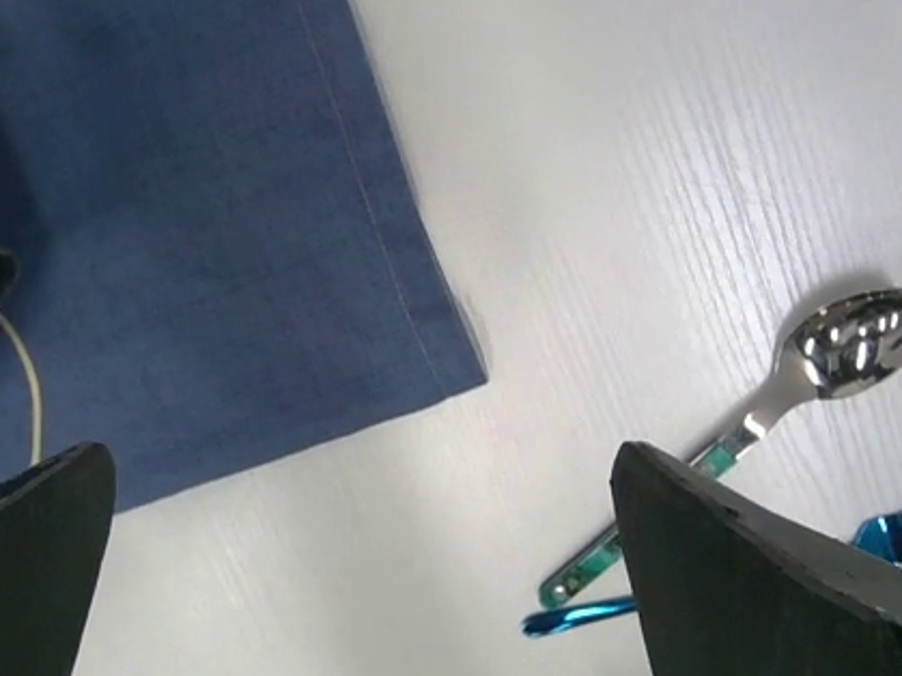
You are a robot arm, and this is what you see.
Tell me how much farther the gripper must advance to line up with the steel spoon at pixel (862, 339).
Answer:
about 0.143 m
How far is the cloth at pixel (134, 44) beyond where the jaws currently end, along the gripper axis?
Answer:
about 0.279 m
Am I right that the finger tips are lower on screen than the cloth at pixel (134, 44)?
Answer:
yes
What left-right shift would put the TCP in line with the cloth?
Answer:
0.111 m to the left
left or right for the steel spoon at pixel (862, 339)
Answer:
right
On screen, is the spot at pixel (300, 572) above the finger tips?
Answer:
no
